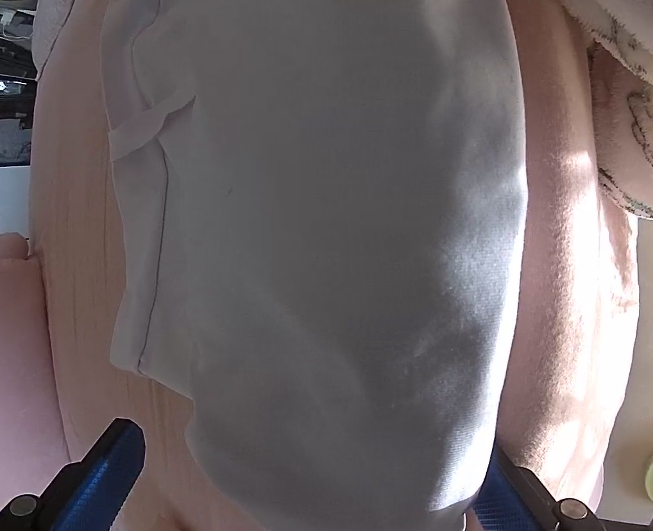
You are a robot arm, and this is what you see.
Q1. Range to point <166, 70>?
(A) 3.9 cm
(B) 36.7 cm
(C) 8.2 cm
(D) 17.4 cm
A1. (D) 17.4 cm

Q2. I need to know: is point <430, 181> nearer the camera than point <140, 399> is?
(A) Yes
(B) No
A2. (A) Yes

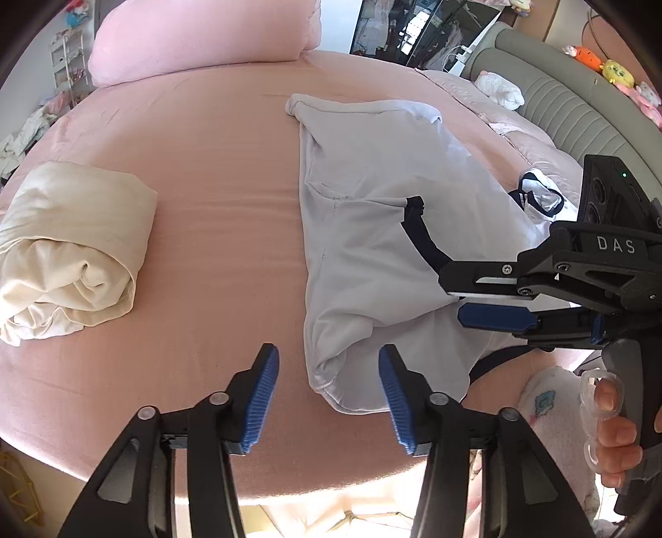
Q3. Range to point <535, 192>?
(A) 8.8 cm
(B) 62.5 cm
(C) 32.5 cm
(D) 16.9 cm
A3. (C) 32.5 cm

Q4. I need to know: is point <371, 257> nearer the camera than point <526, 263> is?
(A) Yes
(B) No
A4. (B) No

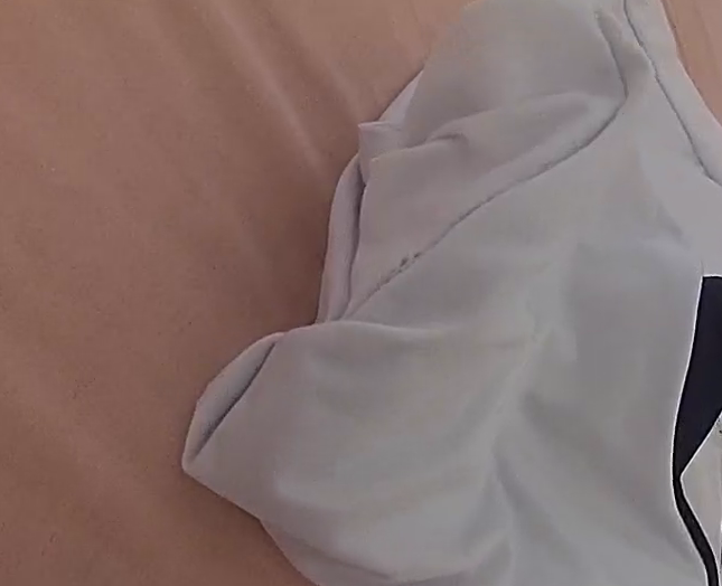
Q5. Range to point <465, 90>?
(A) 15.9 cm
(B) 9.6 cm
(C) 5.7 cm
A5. (A) 15.9 cm

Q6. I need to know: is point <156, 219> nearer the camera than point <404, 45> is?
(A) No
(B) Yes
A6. (B) Yes

